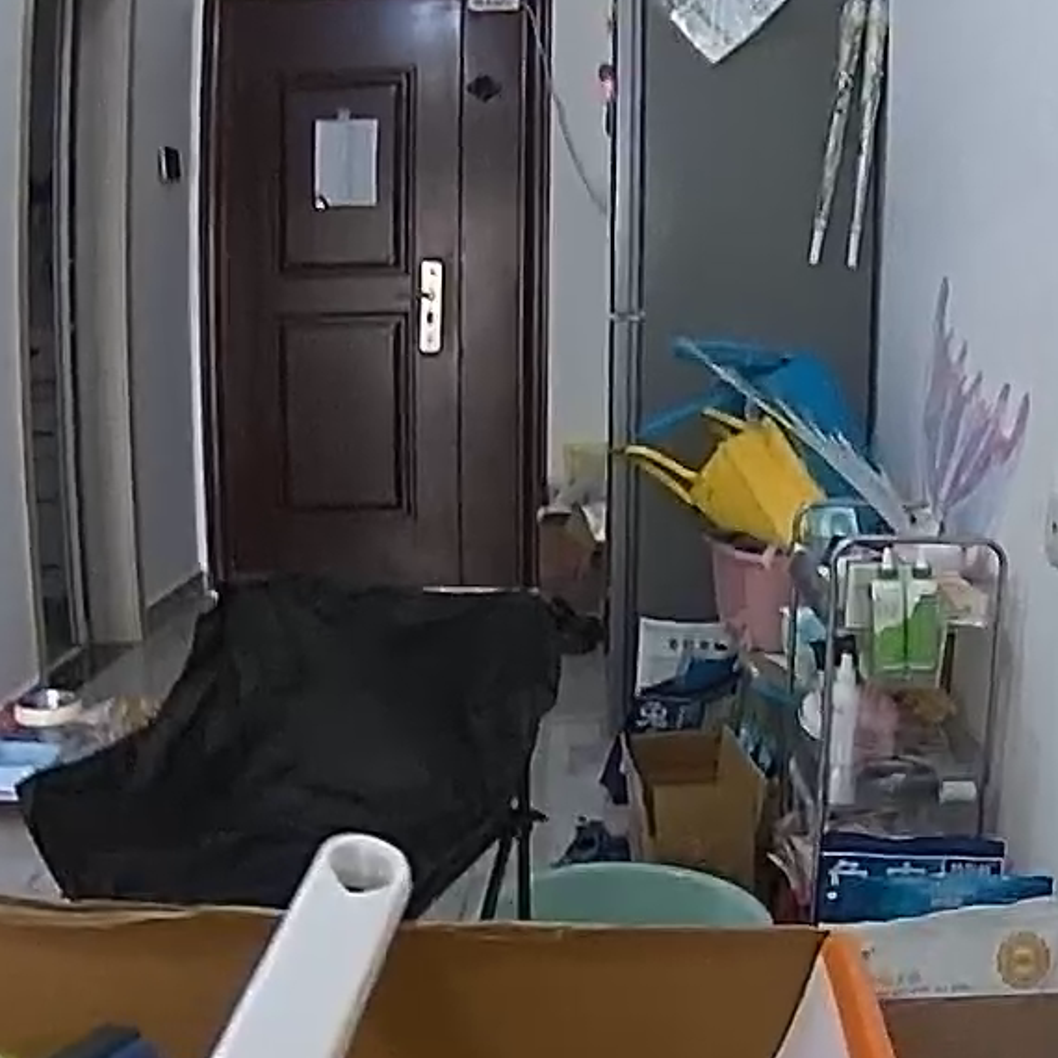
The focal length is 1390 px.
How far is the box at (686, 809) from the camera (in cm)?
225.5
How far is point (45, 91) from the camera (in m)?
3.18
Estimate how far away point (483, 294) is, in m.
4.39
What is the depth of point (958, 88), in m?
2.07
